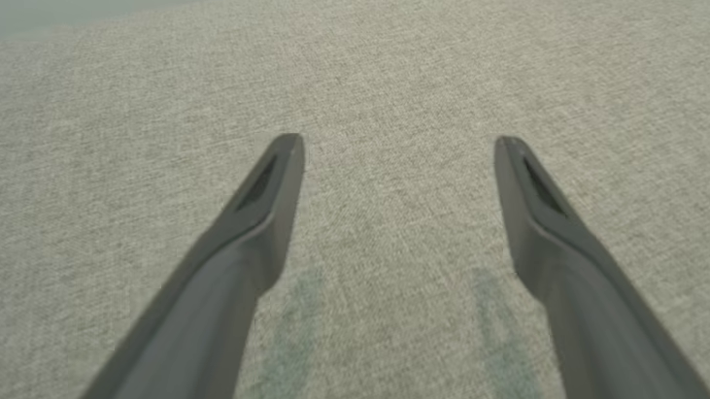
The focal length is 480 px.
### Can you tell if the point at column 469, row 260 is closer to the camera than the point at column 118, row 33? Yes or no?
yes

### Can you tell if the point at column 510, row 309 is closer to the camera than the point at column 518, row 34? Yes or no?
yes

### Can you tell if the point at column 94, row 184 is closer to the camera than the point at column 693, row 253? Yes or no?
no

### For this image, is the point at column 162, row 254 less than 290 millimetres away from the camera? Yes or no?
yes

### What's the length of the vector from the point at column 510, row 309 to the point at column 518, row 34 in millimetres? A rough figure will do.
145 millimetres

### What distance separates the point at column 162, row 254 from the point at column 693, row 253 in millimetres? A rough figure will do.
153 millimetres

